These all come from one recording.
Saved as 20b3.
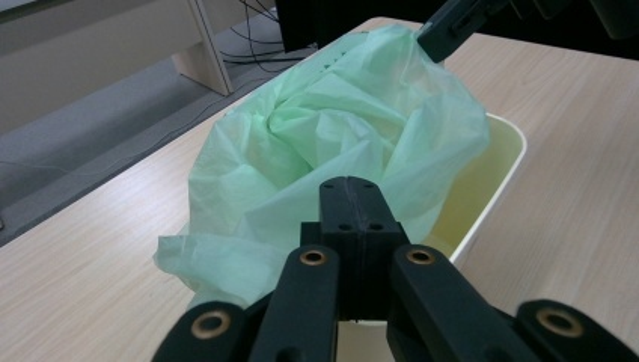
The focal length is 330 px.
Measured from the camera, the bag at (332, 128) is 18 centimetres away.
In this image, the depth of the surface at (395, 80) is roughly 21 centimetres.
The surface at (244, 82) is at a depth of 190 centimetres.
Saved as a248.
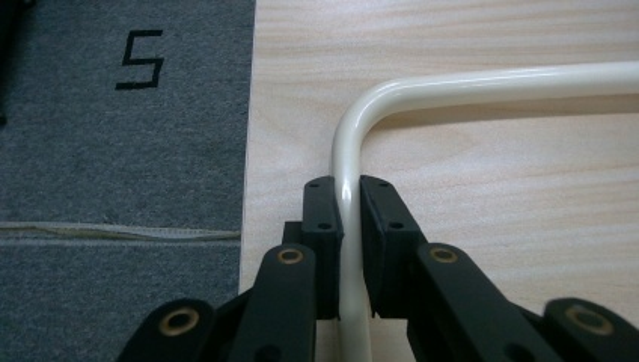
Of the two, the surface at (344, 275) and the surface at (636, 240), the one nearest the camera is the surface at (344, 275).
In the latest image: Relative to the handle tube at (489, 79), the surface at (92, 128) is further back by 76 centimetres.
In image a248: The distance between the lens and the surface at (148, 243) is 76 centimetres.
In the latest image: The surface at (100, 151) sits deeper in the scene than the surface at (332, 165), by 74 centimetres.
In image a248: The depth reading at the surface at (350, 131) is 10 centimetres.
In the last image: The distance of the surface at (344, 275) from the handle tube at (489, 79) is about 7 centimetres.
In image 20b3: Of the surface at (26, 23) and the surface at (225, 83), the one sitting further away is the surface at (225, 83).
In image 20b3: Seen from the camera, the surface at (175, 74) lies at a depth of 215 centimetres.
